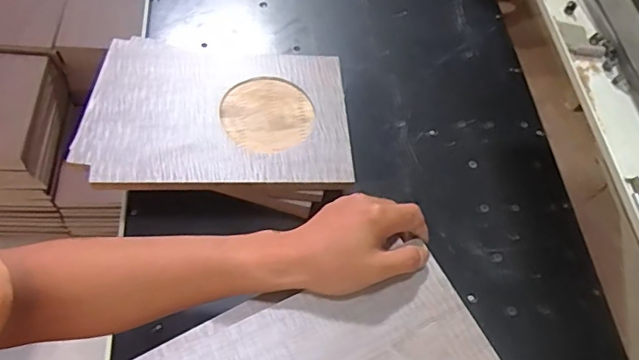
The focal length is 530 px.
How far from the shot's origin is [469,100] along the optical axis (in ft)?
2.683

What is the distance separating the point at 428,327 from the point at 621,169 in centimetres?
24.0

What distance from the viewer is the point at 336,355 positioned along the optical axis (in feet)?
1.437

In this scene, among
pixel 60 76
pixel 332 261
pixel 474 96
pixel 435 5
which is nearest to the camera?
pixel 332 261

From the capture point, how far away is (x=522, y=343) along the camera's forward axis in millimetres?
633

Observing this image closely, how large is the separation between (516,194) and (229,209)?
39.8 cm

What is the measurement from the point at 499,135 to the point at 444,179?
0.431 feet

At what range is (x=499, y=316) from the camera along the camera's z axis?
64.7 centimetres

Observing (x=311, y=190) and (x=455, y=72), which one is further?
(x=455, y=72)

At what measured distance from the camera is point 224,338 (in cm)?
43.2

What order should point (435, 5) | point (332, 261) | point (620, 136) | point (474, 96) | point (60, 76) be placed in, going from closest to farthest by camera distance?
point (332, 261), point (620, 136), point (474, 96), point (435, 5), point (60, 76)

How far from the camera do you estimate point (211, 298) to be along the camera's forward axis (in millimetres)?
463

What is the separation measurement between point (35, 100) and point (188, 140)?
92.8 cm

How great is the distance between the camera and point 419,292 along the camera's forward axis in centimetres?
47.4

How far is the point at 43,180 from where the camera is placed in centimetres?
124.6

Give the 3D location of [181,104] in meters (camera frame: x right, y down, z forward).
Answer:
(-0.172, -0.094, 0.662)

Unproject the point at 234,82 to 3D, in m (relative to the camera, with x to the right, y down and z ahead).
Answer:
(-0.110, -0.126, 0.692)

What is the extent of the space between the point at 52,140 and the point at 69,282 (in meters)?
1.032

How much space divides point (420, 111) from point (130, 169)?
42.7 cm

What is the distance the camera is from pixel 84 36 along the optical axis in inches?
61.71

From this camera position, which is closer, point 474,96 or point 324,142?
point 324,142

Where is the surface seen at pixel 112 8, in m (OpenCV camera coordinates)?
(-0.597, -0.495, 1.532)

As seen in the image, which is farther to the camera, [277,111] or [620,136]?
[277,111]
